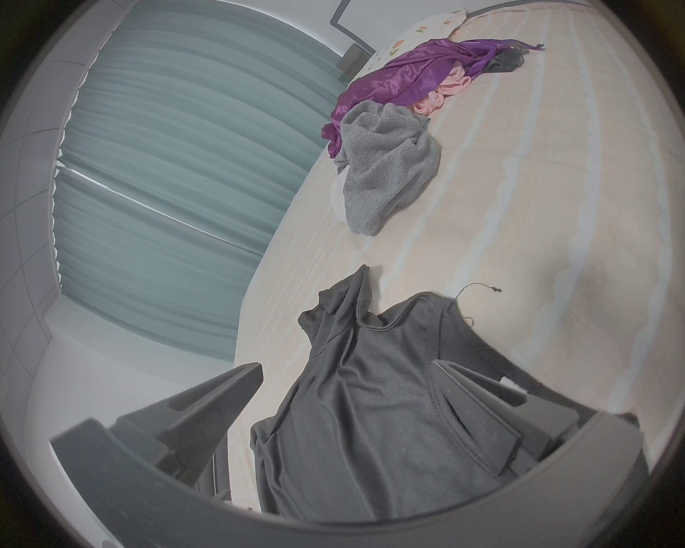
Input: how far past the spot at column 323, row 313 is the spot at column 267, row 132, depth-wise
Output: 75.1 cm
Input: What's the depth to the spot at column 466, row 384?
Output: 6.0 cm
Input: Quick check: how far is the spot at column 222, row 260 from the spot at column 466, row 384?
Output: 172.9 cm
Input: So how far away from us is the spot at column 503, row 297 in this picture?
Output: 11.0 cm
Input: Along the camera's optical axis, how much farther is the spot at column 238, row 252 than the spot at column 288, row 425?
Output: 115.7 cm
